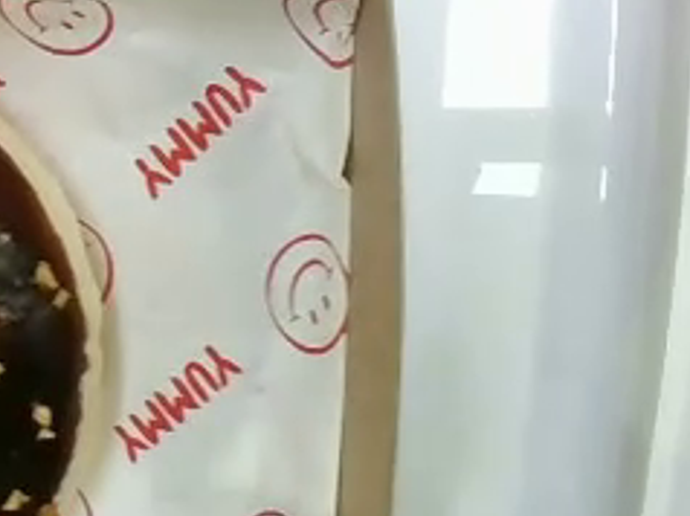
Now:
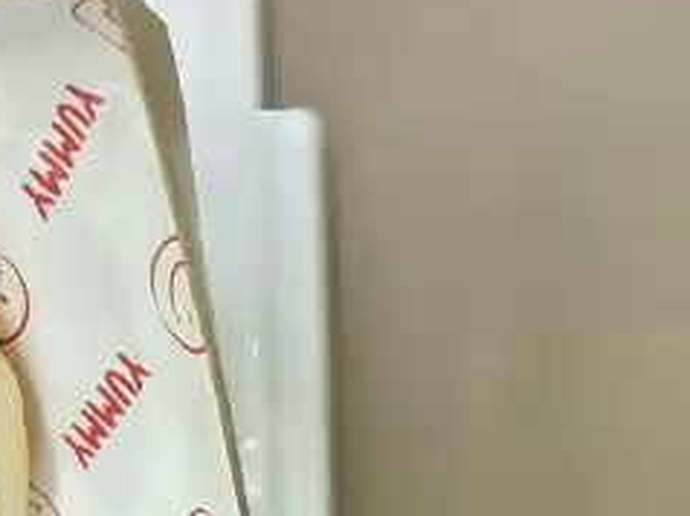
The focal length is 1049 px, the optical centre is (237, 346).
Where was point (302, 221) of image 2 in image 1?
out of view
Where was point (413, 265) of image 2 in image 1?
out of view
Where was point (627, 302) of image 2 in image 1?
out of view
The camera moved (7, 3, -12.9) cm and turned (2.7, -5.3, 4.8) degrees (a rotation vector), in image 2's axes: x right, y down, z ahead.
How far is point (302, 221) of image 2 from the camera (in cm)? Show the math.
Same point in image 1: out of view, so can't triangulate
Depth ≈ 25.5 cm
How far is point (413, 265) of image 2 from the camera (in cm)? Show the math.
Same point in image 1: out of view, so can't triangulate
Depth ≈ 27.4 cm
